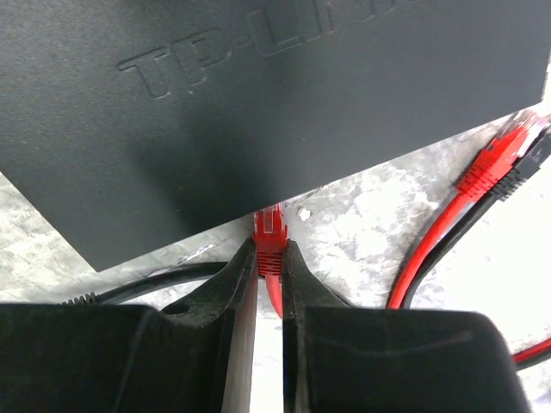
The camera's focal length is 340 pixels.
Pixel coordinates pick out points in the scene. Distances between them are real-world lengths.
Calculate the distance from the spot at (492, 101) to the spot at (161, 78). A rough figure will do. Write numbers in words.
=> Ten centimetres
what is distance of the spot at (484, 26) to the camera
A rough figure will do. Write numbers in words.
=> Nine centimetres
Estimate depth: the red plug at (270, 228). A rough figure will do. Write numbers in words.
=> Fourteen centimetres
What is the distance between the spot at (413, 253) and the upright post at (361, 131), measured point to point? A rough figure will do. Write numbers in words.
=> No upright post visible
